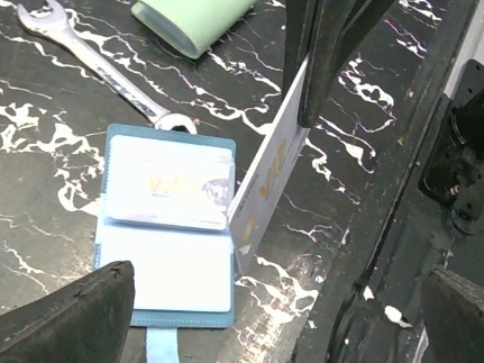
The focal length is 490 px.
is it lined up with the white credit card near (257, 197) within 0.03 m or not
True or false?
=> True
How far should you strafe to line up with the chrome open-ended wrench near (48, 26)? (in m)
=> Compared with the fingertips, the chrome open-ended wrench near (48, 26) sits off to the side by 0.195 m left.
How much farther forward along the gripper's pointing direction is the white credit card near (257, 197) than the fingertips? (in m)
=> The white credit card near (257, 197) lies ahead of the gripper tips, along the gripper axis, by 0.041 m.
Quick check: fingertips to the chrome open-ended wrench near (48, 26), along the approach axis, how far? (in m)
=> Along where the gripper points, the separation between its tips and the chrome open-ended wrench near (48, 26) is 0.297 m.
